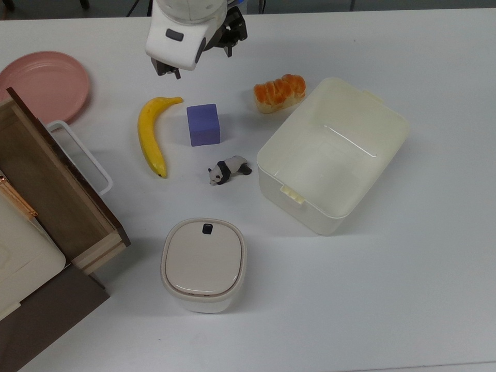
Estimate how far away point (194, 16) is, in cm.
53.7
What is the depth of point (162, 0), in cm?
53.0
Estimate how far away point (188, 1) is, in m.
0.505
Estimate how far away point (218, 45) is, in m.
0.697
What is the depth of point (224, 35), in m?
0.706
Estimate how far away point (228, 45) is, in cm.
72.5
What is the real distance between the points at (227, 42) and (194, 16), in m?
0.169
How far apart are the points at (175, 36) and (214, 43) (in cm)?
9.2
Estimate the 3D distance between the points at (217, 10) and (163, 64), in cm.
16.2
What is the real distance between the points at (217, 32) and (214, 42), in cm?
1.9
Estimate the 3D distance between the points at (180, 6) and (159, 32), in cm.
4.9
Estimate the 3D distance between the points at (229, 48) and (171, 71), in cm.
10.2
